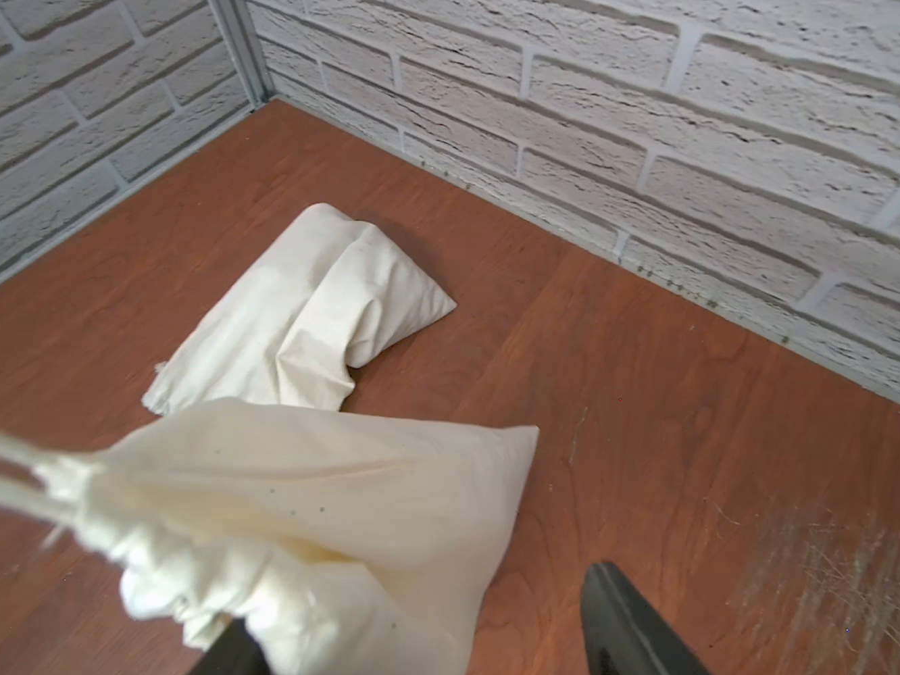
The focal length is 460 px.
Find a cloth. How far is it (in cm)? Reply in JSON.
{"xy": [333, 294], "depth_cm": 38.9}
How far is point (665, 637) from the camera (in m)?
0.071
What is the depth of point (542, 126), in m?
0.471
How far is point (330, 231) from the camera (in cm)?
43.5
